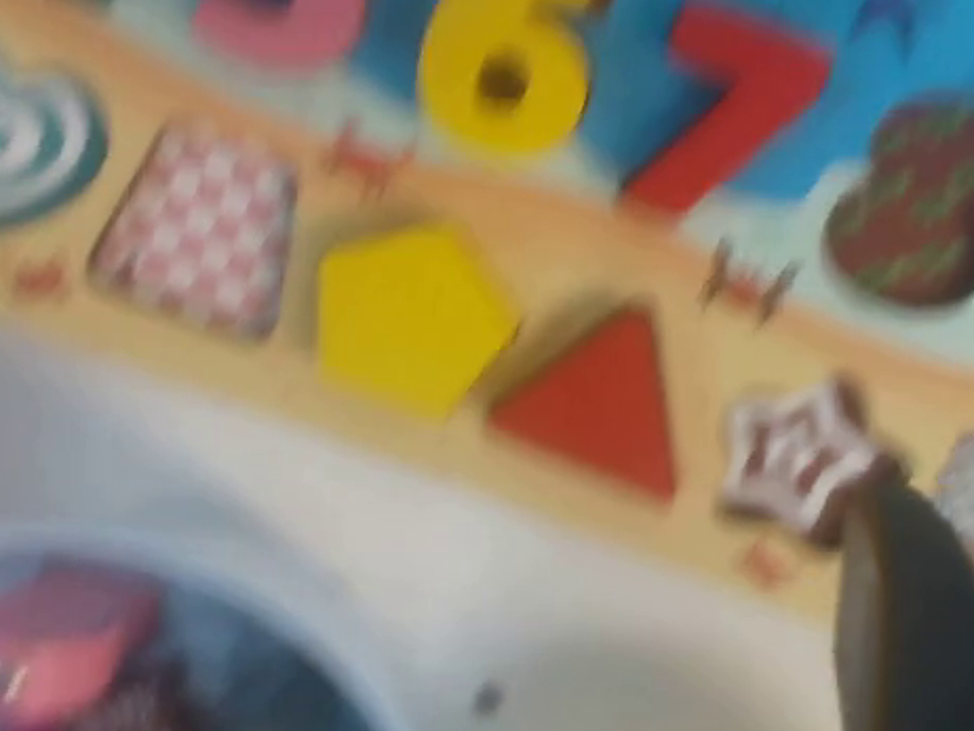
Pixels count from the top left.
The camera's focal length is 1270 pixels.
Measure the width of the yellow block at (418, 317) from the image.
3.5 centimeters
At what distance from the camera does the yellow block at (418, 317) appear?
23.1 centimeters
